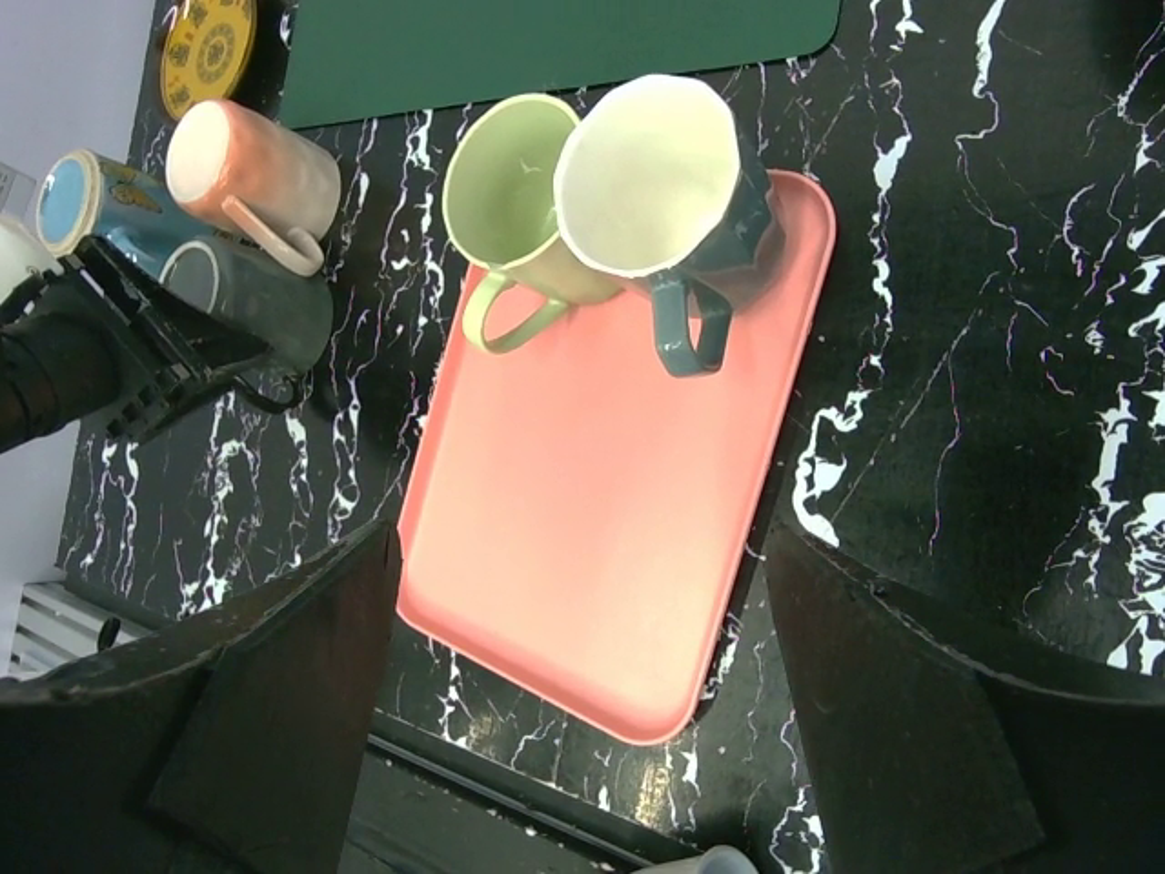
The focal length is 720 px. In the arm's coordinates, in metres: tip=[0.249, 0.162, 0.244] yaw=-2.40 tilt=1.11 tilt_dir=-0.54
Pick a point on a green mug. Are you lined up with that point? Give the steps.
Green mug: at (499, 181)
Going straight down, the gripper lands at: (825, 548)
Error right in the image ≈ -0.142 m
Error up in the image ≈ 0.197 m
Image right, in the arm's axes = (cos(yaw), sin(yaw)) = (cos(-2.40), sin(-2.40)) = (-0.737, -0.675)
Image up, in the arm's axes = (-sin(yaw), cos(yaw)) = (0.675, -0.737)
Move = error right × image right + error up × image up = -0.142 × (-0.737, -0.675) + 0.197 × (0.675, -0.737) = (0.238, -0.049) m
New position = tip + move = (0.249, 0.162) + (0.238, -0.049) = (0.487, 0.113) m
Distance to move = √(0.238² + (-0.049)²) = 0.243 m
Lined up (within 0.02 m)? 0.243 ≥ 0.02, so no
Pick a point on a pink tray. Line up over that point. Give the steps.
Pink tray: at (585, 490)
Going straight down, the gripper lands at: (825, 548)
Error right in the image ≈ -0.132 m
Error up in the image ≈ 0.035 m
Image right, in the arm's axes = (cos(yaw), sin(yaw)) = (cos(-2.40), sin(-2.40)) = (-0.737, -0.675)
Image up, in the arm's axes = (-sin(yaw), cos(yaw)) = (0.675, -0.737)
Move = error right × image right + error up × image up = -0.132 × (-0.737, -0.675) + 0.035 × (0.675, -0.737) = (0.121, 0.063) m
New position = tip + move = (0.249, 0.162) + (0.121, 0.063) = (0.370, 0.225) m
Distance to move = √(0.121² + 0.063²) = 0.136 m
Lined up to begin with (within 0.02 m)? 0.136 ≥ 0.02, so no
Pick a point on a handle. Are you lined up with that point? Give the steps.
Handle: at (297, 254)
Going straight down, the gripper lands at: (825, 548)
Error right in the image ≈ -0.347 m
Error up in the image ≈ 0.215 m
Image right, in the arm's axes = (cos(yaw), sin(yaw)) = (cos(-2.40), sin(-2.40)) = (-0.737, -0.675)
Image up, in the arm's axes = (-sin(yaw), cos(yaw)) = (0.675, -0.737)
Move = error right × image right + error up × image up = -0.347 × (-0.737, -0.675) + 0.215 × (0.675, -0.737) = (0.401, 0.076) m
New position = tip + move = (0.249, 0.162) + (0.401, 0.076) = (0.650, 0.238) m
Distance to move = √(0.401² + 0.076²) = 0.408 m
Lined up (within 0.02 m)? 0.408 ≥ 0.02, so no
